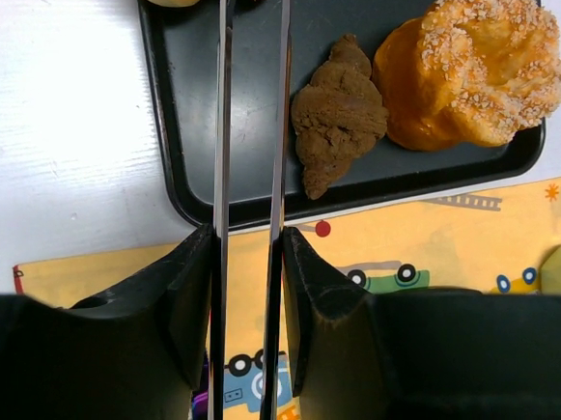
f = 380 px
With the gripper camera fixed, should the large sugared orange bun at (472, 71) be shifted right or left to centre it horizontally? Left.
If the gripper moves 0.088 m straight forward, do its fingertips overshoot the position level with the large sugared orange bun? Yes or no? No.
